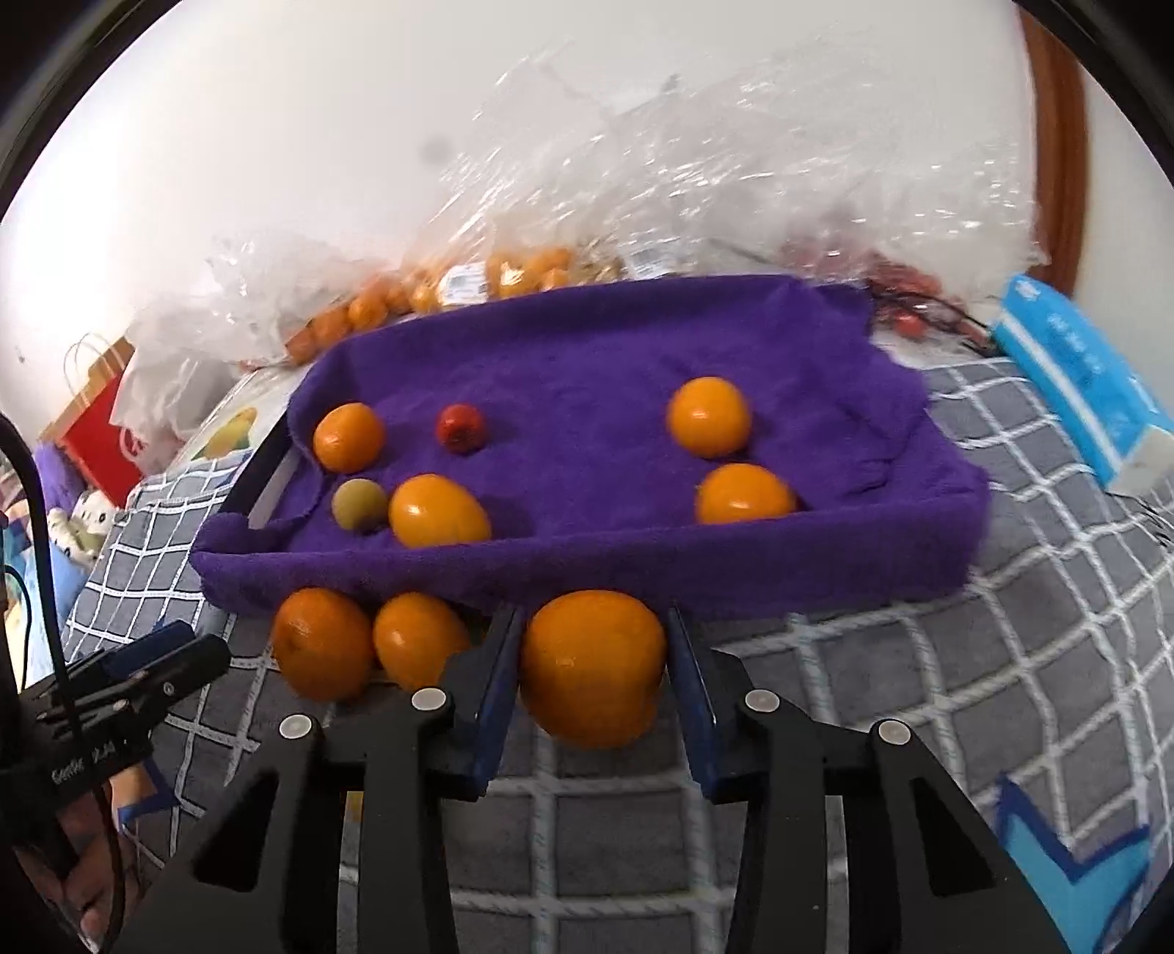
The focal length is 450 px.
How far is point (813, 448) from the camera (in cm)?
18.4
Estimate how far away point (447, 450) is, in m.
0.219
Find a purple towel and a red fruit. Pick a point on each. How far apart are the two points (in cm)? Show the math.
Purple towel: pixel (585, 485), depth: about 19.0 cm
Red fruit: pixel (458, 425), depth: about 20.4 cm
Gap across the image: about 6.6 cm
Depth gap = 20.4 - 19.0 = 1.4 cm
Distance = sqrt(gap across the image^2 + depth gap^2) = sqrt(6.6^2 + 1.4^2) = 6.7 cm
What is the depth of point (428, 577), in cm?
13.4
